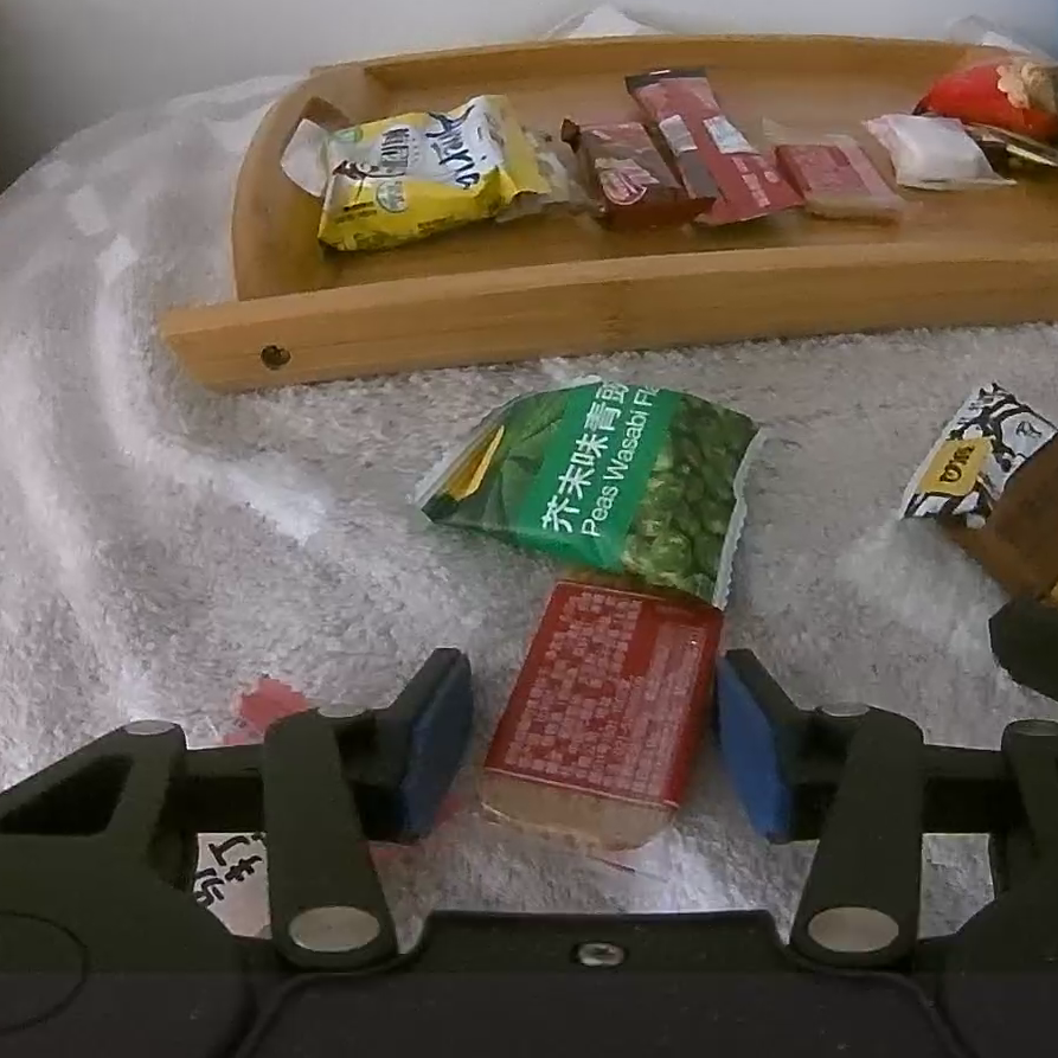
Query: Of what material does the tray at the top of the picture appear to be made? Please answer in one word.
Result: Wood
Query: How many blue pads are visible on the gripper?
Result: There are two blue pads visible on the gripper.
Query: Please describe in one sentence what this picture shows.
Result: A black gripper with blue pads is positioned around a red packet on a fluffy pale cloth, with a green snack packet just beyond it and a tray of assorted packaged snacks in the background.
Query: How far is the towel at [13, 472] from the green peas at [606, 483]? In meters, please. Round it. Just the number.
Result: 0.18
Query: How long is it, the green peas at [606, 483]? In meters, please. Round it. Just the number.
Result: 0.06
